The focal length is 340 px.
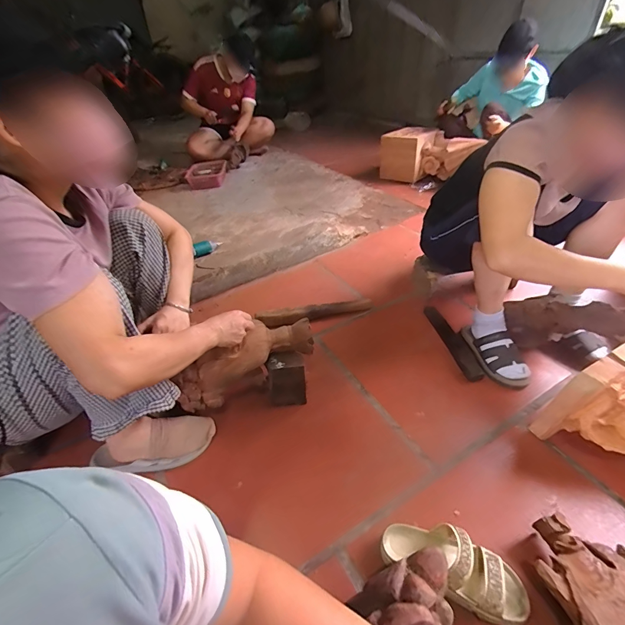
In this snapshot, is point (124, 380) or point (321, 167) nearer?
point (124, 380)

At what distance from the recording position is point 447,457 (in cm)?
76.1

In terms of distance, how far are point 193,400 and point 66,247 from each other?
16.32 inches

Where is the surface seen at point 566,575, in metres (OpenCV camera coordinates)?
(0.386, 0.400, 0.524)

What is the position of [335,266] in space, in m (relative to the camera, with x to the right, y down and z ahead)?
(0.091, -0.184, 1.386)

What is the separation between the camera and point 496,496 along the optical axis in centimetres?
69.8

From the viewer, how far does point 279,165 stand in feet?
7.645

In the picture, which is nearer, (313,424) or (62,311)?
(62,311)

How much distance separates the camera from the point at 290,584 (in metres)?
0.341

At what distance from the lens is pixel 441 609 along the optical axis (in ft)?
1.605

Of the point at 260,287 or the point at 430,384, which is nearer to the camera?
the point at 430,384

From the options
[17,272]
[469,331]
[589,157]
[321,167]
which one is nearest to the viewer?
[17,272]

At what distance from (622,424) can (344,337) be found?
65.5 cm

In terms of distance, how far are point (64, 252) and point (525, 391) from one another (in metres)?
1.011

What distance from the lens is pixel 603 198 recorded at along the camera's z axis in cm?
80.3

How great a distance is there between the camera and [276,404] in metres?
0.871

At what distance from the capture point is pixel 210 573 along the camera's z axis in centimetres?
25.8

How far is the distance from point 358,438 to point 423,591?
34.1 cm

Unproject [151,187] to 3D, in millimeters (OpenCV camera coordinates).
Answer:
(-963, -748, 2058)

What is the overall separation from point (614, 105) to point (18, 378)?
110.2 centimetres

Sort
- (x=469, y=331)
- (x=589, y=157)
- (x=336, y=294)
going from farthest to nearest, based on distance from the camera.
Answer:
(x=336, y=294), (x=469, y=331), (x=589, y=157)

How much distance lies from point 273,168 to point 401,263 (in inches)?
53.46

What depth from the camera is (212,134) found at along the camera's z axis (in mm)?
2366
